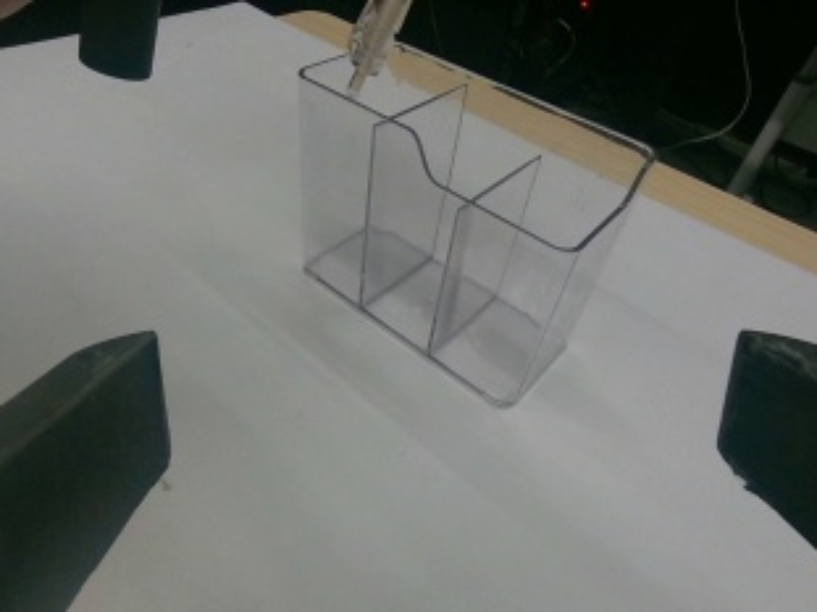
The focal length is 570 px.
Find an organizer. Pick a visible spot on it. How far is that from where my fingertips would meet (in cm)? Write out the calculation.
Where the fingertips would meet: at (432, 347), depth ≈ 11.2 cm
Organizer: at (463, 224), depth ≈ 20.0 cm
Forward = object depth - fingertip depth = 20.0 - 11.2 = 8.8 cm
Right of the fingertips ≈ 1.8 cm
Down from the fingertips ≈ -3.8 cm
Total distance = √(forward² + right² + down²) = √(8.8² + 1.8² + (-3.8)²) = 9.8 cm
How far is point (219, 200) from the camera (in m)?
0.327
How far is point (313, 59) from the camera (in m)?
0.483
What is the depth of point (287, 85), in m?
0.440
